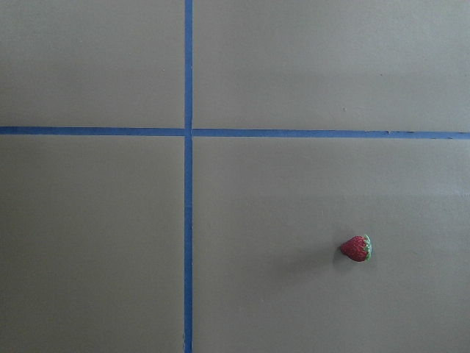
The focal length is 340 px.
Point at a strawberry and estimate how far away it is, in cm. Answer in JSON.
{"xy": [358, 248], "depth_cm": 41.7}
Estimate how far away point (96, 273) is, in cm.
41.5
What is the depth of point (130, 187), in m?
0.42
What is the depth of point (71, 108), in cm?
42.4
